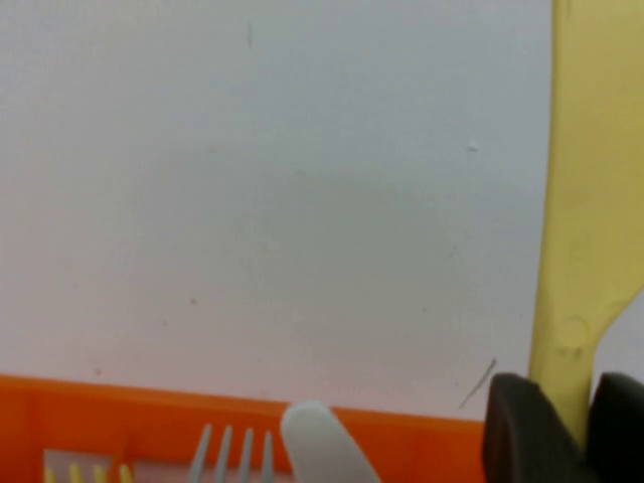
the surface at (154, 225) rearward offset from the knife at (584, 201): 15 centimetres
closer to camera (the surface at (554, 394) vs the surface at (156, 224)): The surface at (554, 394)
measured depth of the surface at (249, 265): 27 centimetres
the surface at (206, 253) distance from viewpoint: 27 centimetres
